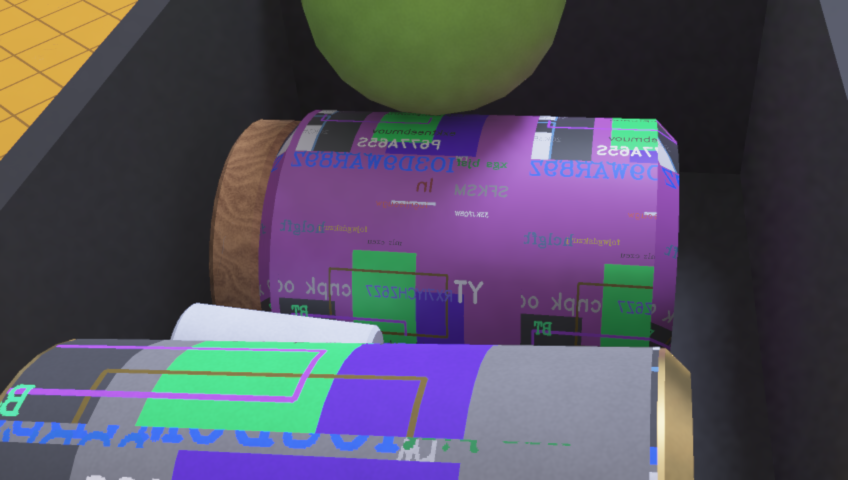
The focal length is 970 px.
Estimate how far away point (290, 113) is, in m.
0.392
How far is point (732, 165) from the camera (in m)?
0.385
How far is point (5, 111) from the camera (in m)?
0.479
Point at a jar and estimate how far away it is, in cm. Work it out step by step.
Location: (454, 227)
Edges: (211, 222), (677, 236)
Size in pixels = √((677 - 211)² + (236 - 222)²) = 466 px
Actual size ≈ 12.7 cm
Depth = focal length × actual size / size in pixels = 970 × 12.7 / 466 = 26.4 cm
